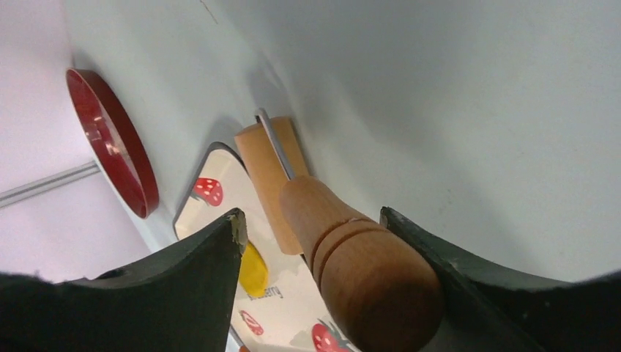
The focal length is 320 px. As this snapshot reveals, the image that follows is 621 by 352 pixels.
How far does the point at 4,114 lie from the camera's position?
0.610 meters

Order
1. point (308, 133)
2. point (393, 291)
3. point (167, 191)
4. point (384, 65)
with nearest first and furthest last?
1. point (393, 291)
2. point (384, 65)
3. point (308, 133)
4. point (167, 191)

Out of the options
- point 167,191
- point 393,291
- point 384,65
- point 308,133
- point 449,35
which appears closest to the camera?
point 393,291

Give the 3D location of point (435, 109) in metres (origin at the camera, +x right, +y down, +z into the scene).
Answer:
(0.058, -0.032, 0.148)

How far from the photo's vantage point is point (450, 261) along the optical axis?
85 millimetres

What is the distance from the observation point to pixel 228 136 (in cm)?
29.7

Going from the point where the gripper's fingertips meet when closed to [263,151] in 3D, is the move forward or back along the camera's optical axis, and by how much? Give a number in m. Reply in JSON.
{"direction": "forward", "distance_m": 0.059}

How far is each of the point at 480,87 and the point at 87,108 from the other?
0.760 m

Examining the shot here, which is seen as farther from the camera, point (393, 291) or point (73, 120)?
point (73, 120)

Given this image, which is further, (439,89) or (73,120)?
(73,120)

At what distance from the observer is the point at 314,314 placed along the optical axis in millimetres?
323

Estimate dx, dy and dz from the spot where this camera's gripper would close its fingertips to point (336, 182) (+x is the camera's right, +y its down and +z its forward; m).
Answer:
(0.017, -0.014, 0.069)

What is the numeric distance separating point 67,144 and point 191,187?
0.641 metres

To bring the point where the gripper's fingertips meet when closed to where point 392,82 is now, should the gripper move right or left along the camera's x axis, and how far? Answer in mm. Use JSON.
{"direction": "right", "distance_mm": 40}

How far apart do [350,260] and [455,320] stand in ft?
0.089

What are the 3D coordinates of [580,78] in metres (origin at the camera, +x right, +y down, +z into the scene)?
(0.092, -0.034, 0.107)

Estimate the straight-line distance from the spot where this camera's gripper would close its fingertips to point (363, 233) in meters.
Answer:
0.065

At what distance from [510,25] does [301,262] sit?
0.795 feet

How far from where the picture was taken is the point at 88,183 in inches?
37.05

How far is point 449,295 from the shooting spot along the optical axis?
0.075 meters

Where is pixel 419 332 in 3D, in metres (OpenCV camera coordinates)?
(0.024, 0.036, 0.072)

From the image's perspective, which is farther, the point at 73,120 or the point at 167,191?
the point at 73,120

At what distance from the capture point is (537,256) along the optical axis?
143 millimetres

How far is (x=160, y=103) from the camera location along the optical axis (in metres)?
0.381

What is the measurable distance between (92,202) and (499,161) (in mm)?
1083

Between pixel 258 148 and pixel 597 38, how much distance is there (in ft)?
0.552

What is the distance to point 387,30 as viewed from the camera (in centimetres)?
14.8
